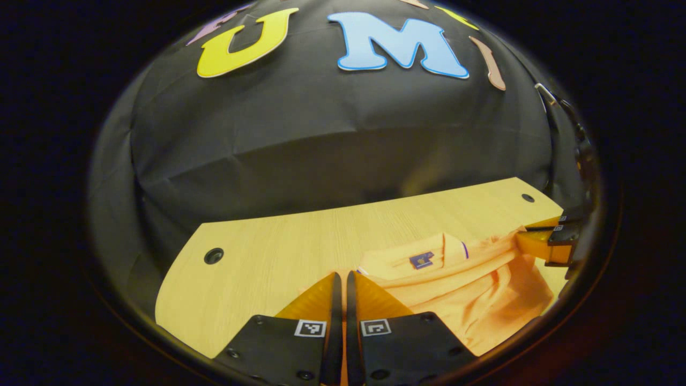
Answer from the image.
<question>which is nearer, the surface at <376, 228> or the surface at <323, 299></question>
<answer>The surface at <323, 299></answer>
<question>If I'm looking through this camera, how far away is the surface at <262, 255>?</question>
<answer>0.278 metres</answer>
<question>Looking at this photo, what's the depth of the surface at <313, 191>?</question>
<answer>0.408 metres</answer>
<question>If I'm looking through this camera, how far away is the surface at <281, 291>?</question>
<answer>0.206 metres</answer>
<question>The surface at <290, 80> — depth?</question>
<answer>0.286 metres</answer>
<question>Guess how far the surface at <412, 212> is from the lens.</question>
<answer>0.347 metres</answer>
